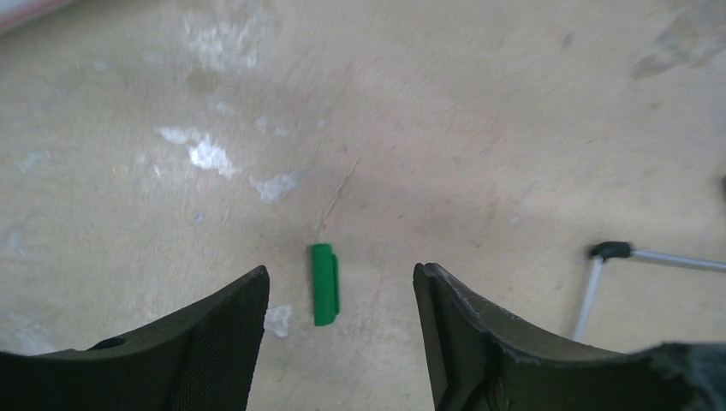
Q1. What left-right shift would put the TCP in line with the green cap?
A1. 1.4 centimeters left

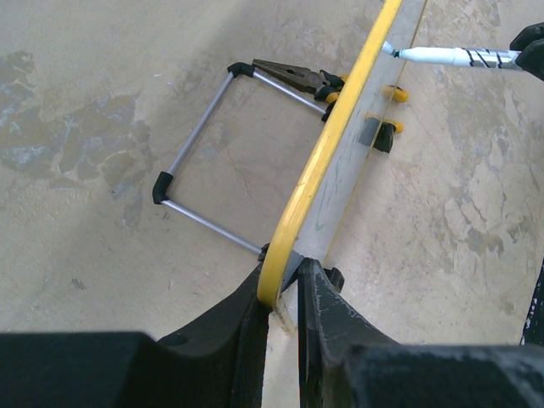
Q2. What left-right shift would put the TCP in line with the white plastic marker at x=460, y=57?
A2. 8.8 centimeters right

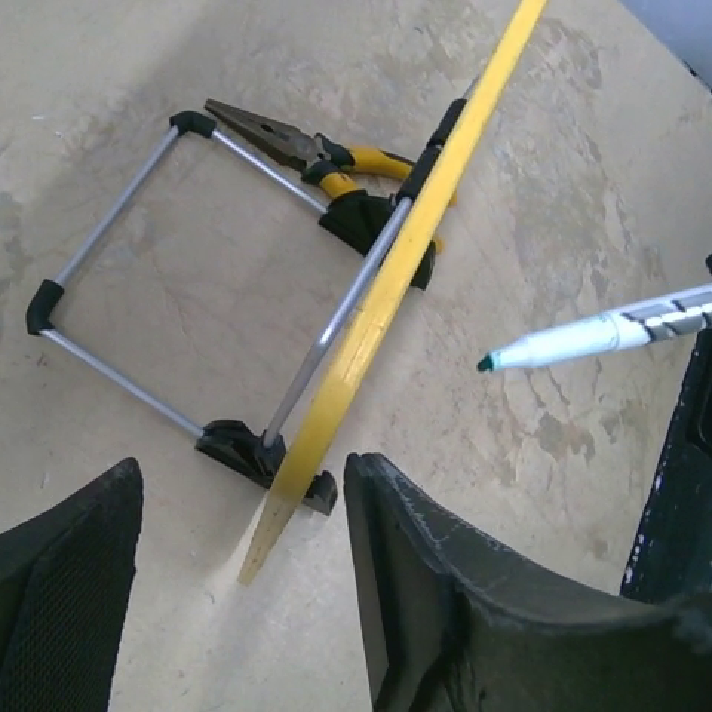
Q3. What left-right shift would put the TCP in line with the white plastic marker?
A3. 9.5 centimeters right

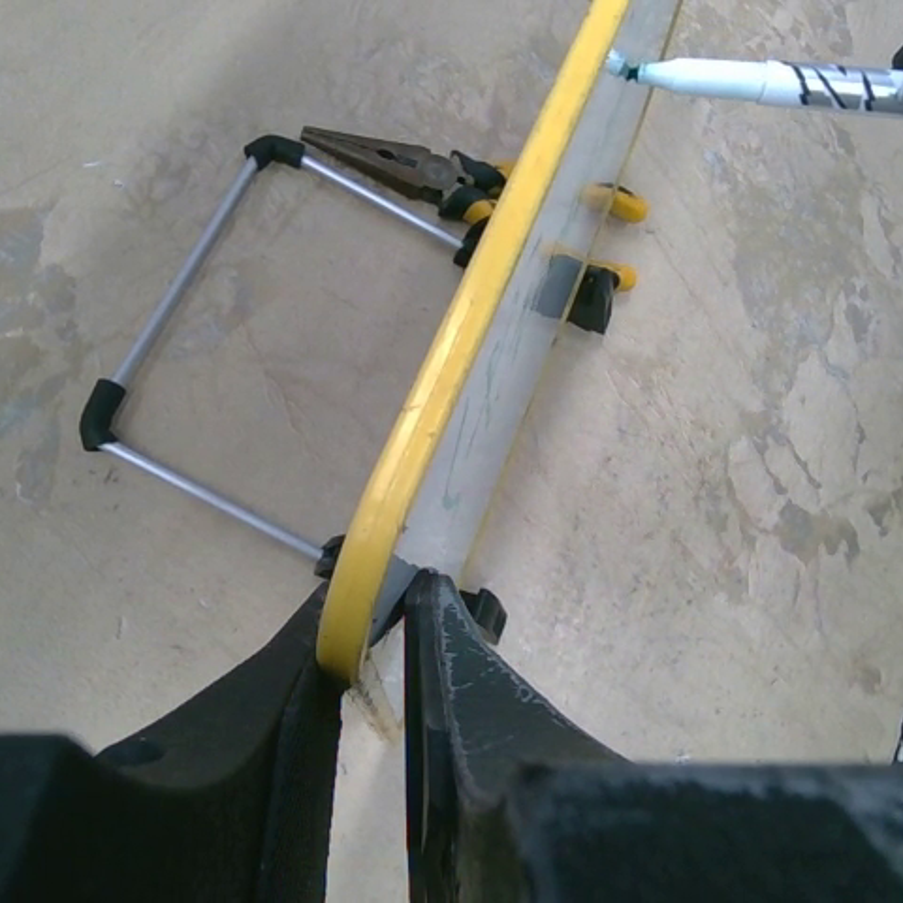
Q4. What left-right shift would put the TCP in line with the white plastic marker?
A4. 9.8 centimeters right

